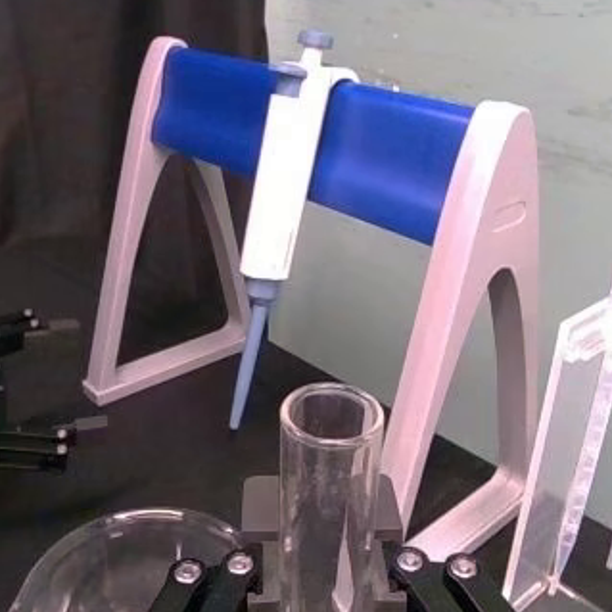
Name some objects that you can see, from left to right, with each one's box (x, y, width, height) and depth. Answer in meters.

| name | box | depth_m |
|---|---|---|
| blue and white pipette stand | [82, 35, 457, 525] | 0.416 |
| white pipette | [228, 31, 131, 401] | 0.403 |

